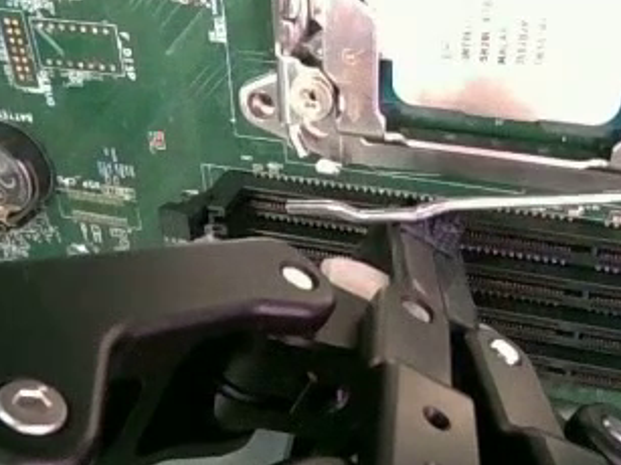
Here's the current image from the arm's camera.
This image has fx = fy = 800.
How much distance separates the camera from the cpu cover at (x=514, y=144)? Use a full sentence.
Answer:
From the viewpoint of this photo, the cpu cover at (x=514, y=144) is 0.142 meters away.
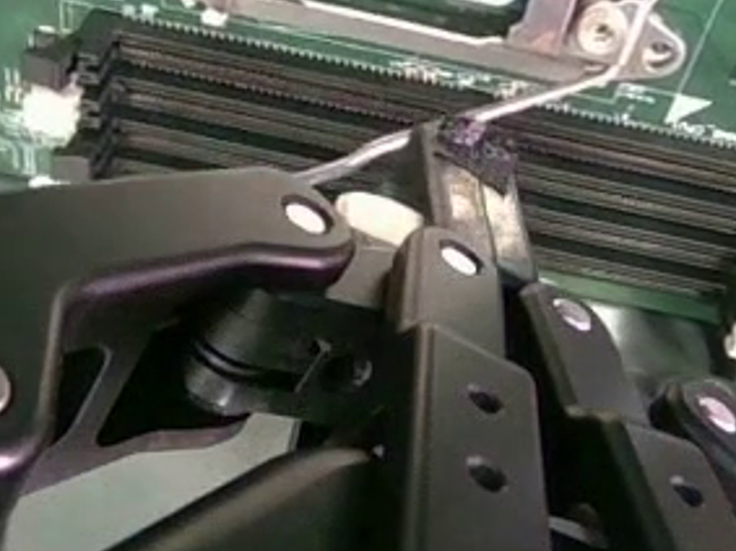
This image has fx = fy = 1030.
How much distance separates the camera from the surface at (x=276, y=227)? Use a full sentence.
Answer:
From the viewpoint of this photo, the surface at (x=276, y=227) is 0.109 meters away.
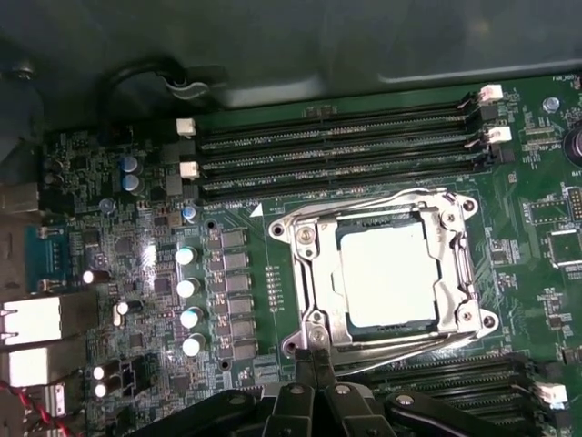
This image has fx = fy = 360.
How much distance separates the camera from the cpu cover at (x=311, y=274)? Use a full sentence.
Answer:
From the viewpoint of this photo, the cpu cover at (x=311, y=274) is 0.167 meters away.
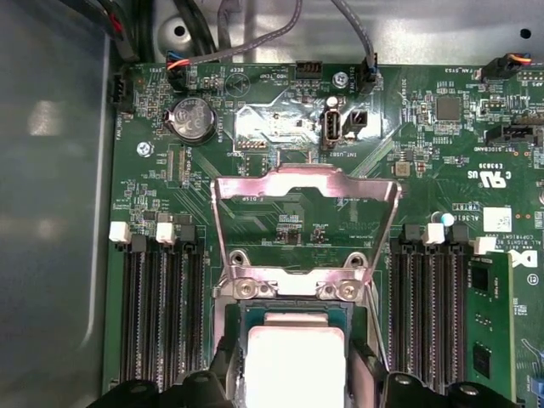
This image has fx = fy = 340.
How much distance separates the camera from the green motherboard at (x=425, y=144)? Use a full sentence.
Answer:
From the viewpoint of this photo, the green motherboard at (x=425, y=144) is 0.160 meters away.
